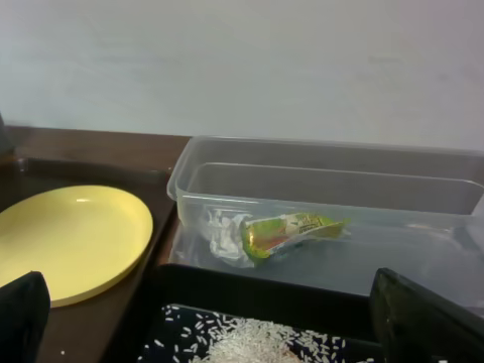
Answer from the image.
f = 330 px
Question: Where does the pale yellow plate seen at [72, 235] sit, left or right, with respect to the gripper?
Answer: left

Question: How far are the fingers' ends from the black tray seen at [204, 291] in metres?
Answer: 0.19 m

Question: how far forward must the claw go to be level with the pale yellow plate
Give it in metres.
Answer: 0.24 m

